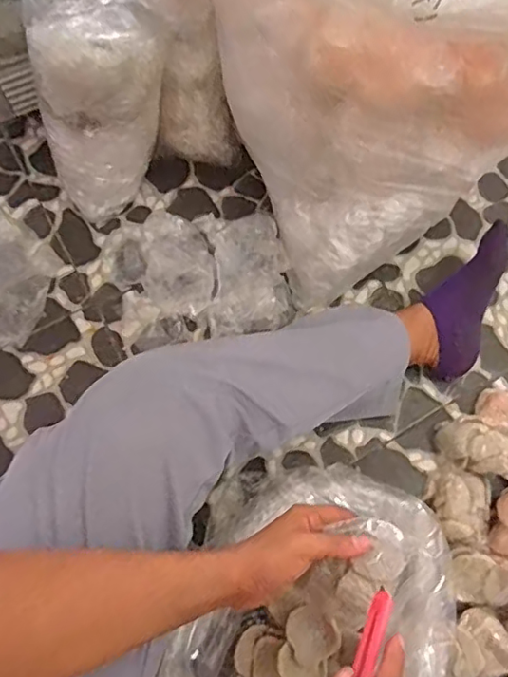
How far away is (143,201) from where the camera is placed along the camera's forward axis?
3.095ft

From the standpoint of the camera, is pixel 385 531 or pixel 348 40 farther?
pixel 348 40

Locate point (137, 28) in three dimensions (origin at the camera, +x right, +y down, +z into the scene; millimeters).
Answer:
(-145, -391, 717)

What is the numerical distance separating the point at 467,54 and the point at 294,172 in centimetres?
26.7

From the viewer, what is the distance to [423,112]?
65.4cm

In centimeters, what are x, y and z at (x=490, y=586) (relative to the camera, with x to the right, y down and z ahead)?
(29.4, 30.6, 68.1)

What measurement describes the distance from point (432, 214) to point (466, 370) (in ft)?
0.76

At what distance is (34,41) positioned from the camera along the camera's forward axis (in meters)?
0.71

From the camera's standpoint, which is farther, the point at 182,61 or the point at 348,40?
the point at 182,61

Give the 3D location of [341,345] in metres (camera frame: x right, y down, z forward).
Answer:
(0.113, 0.008, 0.709)

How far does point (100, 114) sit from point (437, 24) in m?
0.45

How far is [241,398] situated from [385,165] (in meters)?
0.36

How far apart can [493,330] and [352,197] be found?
306 mm

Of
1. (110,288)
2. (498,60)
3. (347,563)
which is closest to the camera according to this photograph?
(347,563)

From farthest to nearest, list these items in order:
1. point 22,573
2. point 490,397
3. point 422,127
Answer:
point 490,397, point 422,127, point 22,573

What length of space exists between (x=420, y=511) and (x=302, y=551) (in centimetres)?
24.5

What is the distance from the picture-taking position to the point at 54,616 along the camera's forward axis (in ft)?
1.35

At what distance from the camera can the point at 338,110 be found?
66.8 centimetres

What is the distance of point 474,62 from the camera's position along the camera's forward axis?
0.58m

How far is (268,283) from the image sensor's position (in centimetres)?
83.5

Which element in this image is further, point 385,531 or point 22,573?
point 385,531

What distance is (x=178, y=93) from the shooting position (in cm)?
86.4

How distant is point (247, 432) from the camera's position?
24.55 inches
